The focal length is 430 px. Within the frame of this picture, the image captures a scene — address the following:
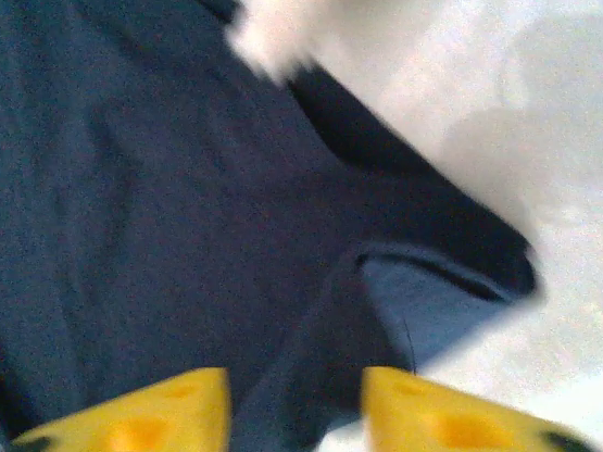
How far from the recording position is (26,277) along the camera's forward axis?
0.368 m

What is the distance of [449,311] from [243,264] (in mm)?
112

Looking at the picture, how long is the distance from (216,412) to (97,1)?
0.244 metres

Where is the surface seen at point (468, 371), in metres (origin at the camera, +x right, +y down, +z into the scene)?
(0.081, 0.071, 0.208)

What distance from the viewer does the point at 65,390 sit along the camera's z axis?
39.9cm

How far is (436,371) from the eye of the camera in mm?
215

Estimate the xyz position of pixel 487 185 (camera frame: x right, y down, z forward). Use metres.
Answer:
(0.076, -0.017, 0.177)

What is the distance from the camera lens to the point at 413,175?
18.7 centimetres

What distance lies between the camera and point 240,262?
0.794ft

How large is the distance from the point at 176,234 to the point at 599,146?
0.215 m

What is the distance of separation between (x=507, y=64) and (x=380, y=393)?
0.445ft

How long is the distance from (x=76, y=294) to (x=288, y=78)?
9.88 inches

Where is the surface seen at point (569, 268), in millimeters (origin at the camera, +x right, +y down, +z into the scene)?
(107, 17, 173)

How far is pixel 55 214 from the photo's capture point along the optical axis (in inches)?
12.13

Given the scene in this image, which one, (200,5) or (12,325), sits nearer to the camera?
(200,5)

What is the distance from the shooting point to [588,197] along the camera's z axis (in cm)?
16.2

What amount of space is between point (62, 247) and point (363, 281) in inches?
9.68

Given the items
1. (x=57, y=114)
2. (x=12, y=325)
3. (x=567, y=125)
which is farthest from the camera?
(x=12, y=325)

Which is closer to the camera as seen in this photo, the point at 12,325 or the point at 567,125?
the point at 567,125

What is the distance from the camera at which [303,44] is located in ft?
0.631

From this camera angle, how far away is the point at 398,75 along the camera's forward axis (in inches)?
7.04

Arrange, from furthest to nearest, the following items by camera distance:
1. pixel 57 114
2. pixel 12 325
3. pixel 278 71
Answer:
pixel 12 325
pixel 57 114
pixel 278 71
